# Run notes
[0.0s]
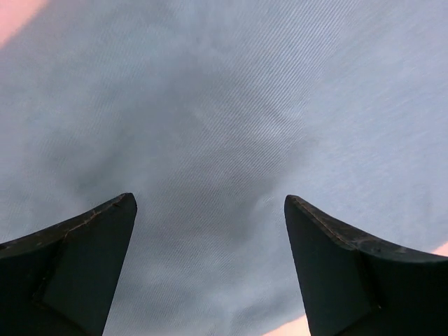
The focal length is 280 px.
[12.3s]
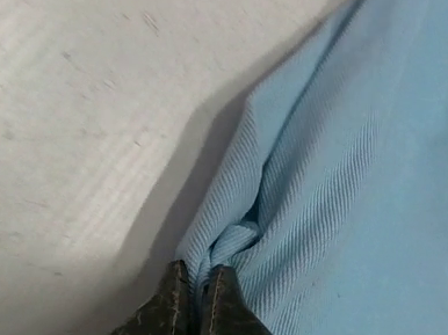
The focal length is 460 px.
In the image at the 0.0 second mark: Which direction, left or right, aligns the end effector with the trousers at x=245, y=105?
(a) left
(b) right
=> (b) right
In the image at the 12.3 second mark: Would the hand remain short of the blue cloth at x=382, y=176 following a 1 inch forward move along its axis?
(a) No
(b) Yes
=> (b) Yes
